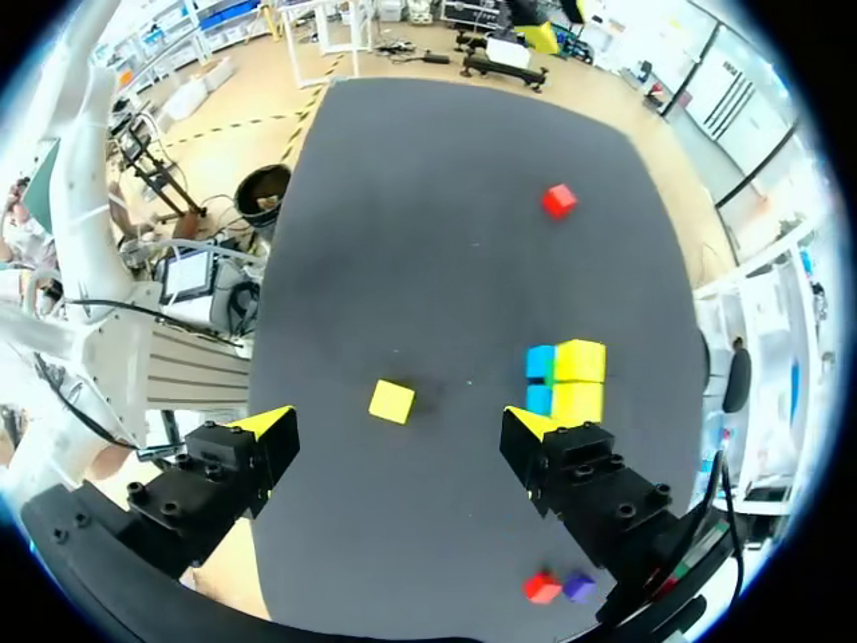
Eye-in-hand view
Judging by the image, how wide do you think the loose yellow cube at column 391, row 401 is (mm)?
33
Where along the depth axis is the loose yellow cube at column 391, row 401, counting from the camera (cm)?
23.0
